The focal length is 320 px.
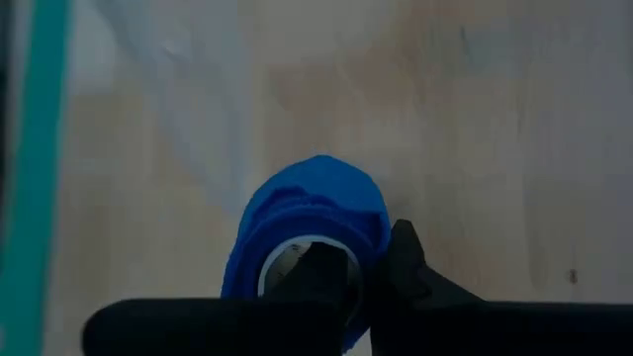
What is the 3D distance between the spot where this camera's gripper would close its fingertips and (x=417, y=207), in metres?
0.06

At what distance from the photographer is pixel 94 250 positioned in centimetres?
21.9

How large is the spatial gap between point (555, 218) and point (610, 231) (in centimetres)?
2.0

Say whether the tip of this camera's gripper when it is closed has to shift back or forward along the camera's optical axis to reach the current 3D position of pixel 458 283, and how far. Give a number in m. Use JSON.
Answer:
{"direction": "forward", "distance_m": 0.037}

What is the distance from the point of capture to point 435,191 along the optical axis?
0.502ft

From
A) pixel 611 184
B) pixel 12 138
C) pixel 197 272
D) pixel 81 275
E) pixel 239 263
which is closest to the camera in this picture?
pixel 239 263

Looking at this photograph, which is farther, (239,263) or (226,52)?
(226,52)

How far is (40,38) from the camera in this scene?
0.836ft

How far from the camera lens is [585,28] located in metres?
0.14

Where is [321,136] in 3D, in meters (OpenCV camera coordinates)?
(0.002, -0.023, 0.174)

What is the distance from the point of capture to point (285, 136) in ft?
0.59

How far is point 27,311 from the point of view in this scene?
0.23 metres

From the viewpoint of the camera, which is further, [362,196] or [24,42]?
[24,42]

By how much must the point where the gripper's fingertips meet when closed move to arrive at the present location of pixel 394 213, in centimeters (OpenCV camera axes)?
(2.7, -0.2, 4.9)

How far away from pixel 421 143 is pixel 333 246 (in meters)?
0.10

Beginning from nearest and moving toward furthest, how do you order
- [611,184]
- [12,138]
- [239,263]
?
[239,263]
[611,184]
[12,138]

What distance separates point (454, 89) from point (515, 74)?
0.03 m

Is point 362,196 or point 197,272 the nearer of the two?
point 362,196

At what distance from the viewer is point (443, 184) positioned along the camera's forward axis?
6.00 inches

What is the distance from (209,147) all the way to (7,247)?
0.20 metres

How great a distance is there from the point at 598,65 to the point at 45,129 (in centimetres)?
34.9

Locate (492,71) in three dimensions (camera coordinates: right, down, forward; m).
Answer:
(0.082, -0.051, 0.150)

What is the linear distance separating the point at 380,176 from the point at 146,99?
0.543ft

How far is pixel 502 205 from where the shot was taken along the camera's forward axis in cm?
14.4

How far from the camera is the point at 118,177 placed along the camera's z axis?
21.7cm

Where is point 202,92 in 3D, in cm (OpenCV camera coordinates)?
(-7.4, -5.5, 20.1)

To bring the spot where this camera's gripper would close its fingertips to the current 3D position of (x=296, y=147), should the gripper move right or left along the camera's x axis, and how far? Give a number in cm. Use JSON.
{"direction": "left", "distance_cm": 2.3}
